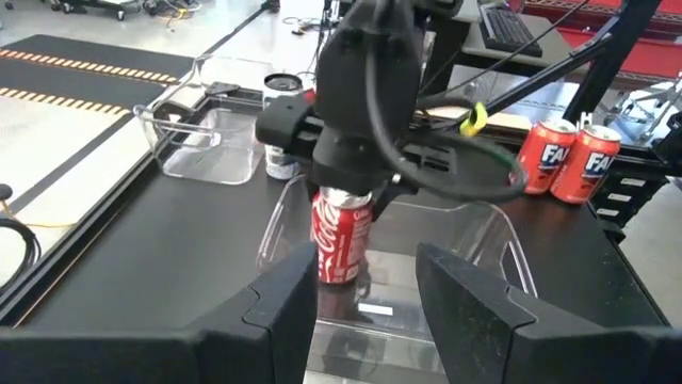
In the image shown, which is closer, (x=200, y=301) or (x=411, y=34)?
(x=411, y=34)

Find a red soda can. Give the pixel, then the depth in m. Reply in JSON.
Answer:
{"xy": [341, 240], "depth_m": 0.364}

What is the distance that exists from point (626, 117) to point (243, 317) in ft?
11.02

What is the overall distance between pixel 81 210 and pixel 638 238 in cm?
287.0

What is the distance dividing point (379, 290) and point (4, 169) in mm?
2311

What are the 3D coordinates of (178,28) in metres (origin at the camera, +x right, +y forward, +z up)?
(-1.764, 3.647, 1.790)

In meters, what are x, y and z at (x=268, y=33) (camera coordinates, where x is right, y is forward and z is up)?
(-0.824, 3.729, 1.765)

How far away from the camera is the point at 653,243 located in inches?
72.64

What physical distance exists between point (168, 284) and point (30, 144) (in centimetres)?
229.0

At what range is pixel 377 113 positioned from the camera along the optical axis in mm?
197

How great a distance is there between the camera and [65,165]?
185.9cm

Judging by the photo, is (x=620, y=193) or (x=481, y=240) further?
(x=620, y=193)

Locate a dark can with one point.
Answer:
[281, 89]

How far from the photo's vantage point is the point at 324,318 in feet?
1.27

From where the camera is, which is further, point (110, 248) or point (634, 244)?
point (634, 244)

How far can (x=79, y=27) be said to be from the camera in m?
3.42

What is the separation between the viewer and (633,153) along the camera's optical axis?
73.8 centimetres

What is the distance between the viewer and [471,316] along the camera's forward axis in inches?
2.83

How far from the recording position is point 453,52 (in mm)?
1073
